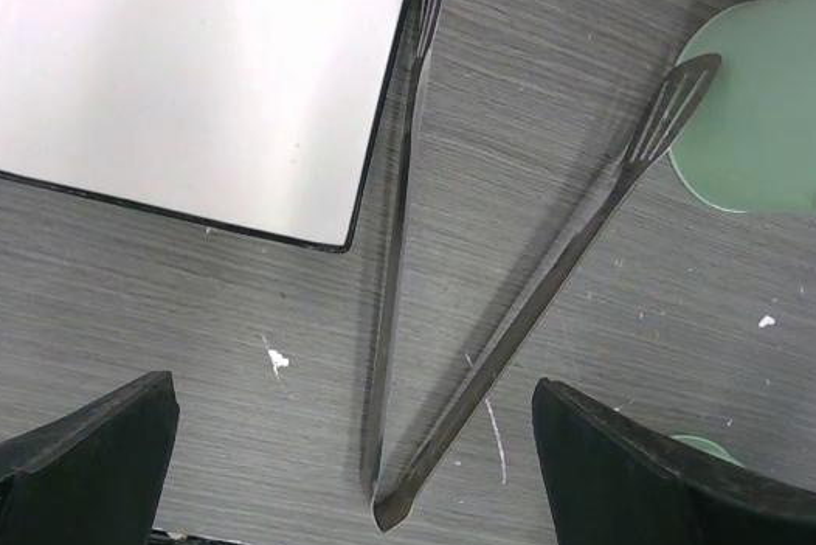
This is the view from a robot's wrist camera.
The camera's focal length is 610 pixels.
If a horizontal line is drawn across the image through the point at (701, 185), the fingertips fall below it.
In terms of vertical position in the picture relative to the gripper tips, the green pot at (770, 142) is further up.
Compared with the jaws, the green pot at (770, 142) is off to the right.
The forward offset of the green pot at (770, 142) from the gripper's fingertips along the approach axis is 13.8 cm.
